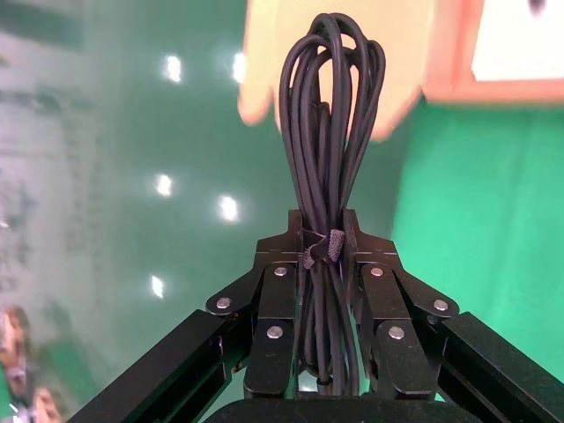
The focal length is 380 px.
Looking through the camera, the spot at pixel x=419, y=238 is about 37.9 cm away.
A string stretched from the spot at pixel x=214, y=72 to the spot at pixel x=137, y=107 would measure 27.5 cm.
Of the spot at pixel x=137, y=107 and the spot at pixel x=207, y=241, the one farther from the camera is the spot at pixel x=137, y=107.
The distance from the camera to the spot at pixel x=217, y=108 is 60.6 cm.
